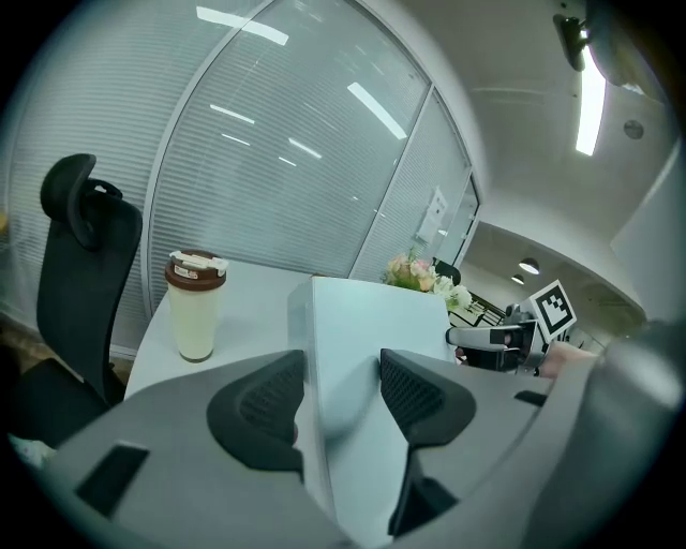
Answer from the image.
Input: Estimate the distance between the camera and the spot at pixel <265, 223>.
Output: 0.708 meters
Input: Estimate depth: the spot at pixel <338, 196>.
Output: 0.846 meters
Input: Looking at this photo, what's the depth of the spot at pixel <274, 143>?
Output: 0.565 meters
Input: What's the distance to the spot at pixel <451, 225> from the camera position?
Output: 1.747 meters
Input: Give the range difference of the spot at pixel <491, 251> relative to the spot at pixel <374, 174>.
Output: 2.935 meters
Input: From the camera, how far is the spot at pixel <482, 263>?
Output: 4.096 meters
